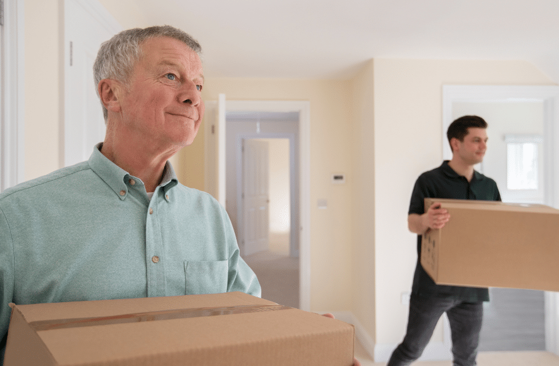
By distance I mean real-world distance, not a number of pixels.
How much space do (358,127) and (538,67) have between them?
1560mm

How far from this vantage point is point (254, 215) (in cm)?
684

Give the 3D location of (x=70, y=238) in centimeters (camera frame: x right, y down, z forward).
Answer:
(-38, 10, 66)

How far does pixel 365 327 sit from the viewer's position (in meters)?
3.33

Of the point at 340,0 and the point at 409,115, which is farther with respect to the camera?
the point at 409,115

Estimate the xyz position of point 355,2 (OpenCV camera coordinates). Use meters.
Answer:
(0.43, -1.02, 2.02)

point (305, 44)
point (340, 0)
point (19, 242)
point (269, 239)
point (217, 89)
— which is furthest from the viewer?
point (269, 239)

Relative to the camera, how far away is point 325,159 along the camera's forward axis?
3.76 meters

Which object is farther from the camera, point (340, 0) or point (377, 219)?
point (377, 219)

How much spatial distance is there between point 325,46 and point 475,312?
2042mm

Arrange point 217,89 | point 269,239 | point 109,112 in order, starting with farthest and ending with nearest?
1. point 269,239
2. point 217,89
3. point 109,112

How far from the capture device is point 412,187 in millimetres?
3044

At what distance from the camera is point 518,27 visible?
238cm

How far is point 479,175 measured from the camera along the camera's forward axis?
2042mm

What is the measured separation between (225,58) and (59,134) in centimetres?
196

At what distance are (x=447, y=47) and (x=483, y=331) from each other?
8.90 ft

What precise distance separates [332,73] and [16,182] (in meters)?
2.95

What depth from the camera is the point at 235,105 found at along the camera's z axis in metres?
3.68

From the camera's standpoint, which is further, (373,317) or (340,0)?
(373,317)

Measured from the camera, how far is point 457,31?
2.45 m

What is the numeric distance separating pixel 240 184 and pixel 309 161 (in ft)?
9.64

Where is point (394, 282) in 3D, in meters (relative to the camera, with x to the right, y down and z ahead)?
(0.97, 0.84, 3.05)

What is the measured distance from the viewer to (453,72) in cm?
306
